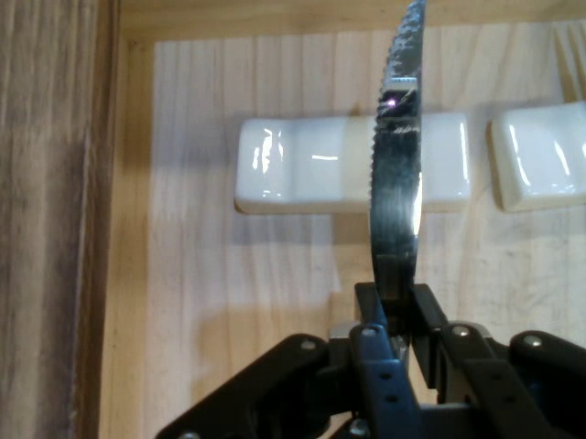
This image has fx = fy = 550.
Is point (276, 213) nearer the camera than the knife seen at (396, 174), or is it the reverse? The knife seen at (396, 174), it seems.
Please estimate how far the knife seen at (396, 174) lies from point (57, 305). Close to 4.2 in.
Tell me by how much point (347, 202) is farther from the camera than point (57, 305). Approximately 3.3 in.
How big is the depth gap between point (205, 200) and point (541, 358)? Around 5.7 in, I think.
i need the depth for point (70, 95) Maybe 6.7 in.
